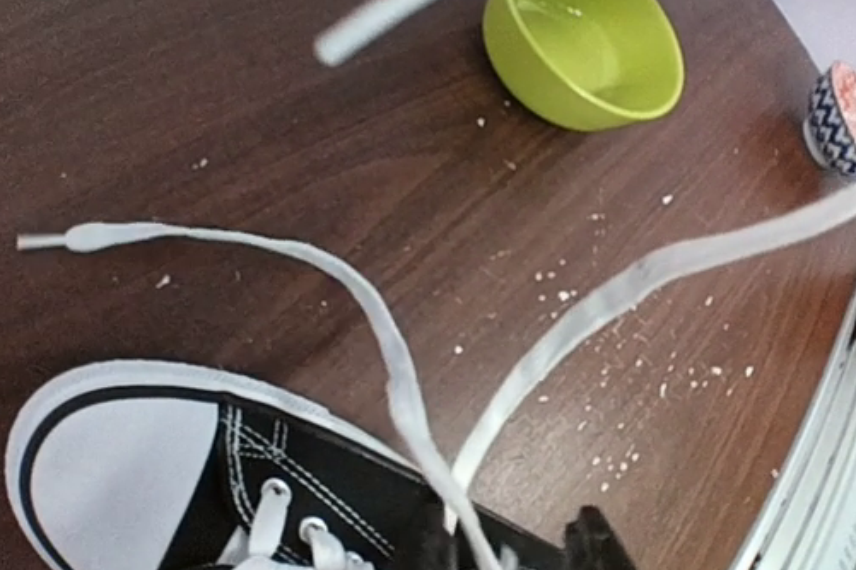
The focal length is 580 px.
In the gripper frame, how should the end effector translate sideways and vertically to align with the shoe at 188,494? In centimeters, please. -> It's 8.6cm left and 3.0cm down in the gripper's frame.
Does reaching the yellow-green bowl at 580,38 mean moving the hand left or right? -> right
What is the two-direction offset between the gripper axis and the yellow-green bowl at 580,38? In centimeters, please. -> It's 3.9cm right and 5.9cm up.
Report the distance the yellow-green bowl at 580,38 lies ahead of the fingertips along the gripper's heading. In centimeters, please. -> 26.7cm more.
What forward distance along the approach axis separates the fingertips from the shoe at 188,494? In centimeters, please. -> Roughly 2.4cm ahead of the tips.
